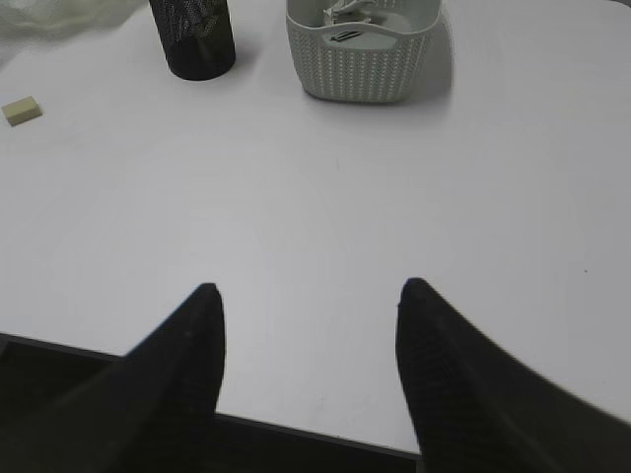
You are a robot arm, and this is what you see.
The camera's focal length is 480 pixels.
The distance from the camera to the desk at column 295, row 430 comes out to 31.2 cm.
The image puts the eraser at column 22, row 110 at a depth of 48.7 cm.
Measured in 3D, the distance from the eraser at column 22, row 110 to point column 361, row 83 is 33.8 cm.
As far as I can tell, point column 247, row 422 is 31.5 cm from the camera.
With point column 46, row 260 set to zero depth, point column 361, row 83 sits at 8.3 cm.
